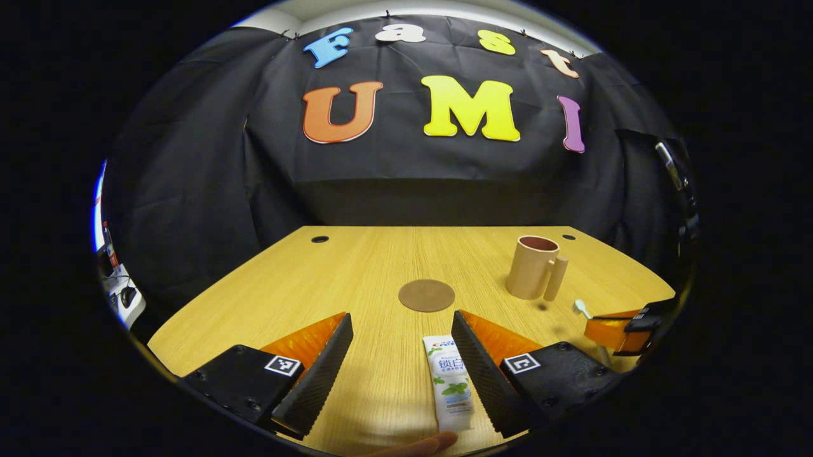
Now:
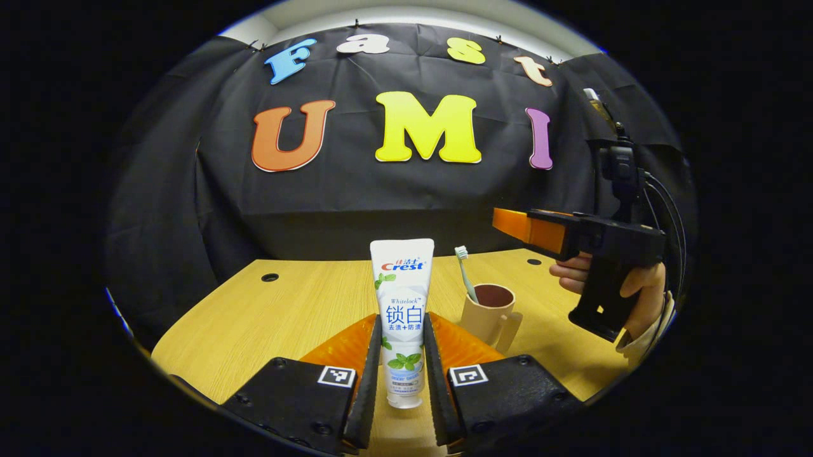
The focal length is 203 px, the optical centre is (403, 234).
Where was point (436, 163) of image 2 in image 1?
[479, 139]
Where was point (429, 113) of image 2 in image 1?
[471, 95]
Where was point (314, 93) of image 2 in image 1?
[361, 75]
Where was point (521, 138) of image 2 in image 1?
[554, 122]
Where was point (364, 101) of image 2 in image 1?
[410, 83]
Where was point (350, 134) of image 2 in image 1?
[399, 111]
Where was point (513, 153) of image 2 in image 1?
[548, 135]
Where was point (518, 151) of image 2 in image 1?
[553, 133]
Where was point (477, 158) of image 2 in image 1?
[517, 137]
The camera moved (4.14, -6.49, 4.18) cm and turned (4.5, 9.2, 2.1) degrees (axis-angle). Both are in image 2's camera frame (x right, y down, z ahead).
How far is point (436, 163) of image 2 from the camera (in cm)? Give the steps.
Match in image 1: (479, 139)
Lens distortion: too large to triangulate
Depth by eye: about 57.1 cm
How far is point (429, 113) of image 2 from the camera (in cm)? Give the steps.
Match in image 1: (471, 95)
Lens distortion: too large to triangulate
Depth by eye: about 53.4 cm
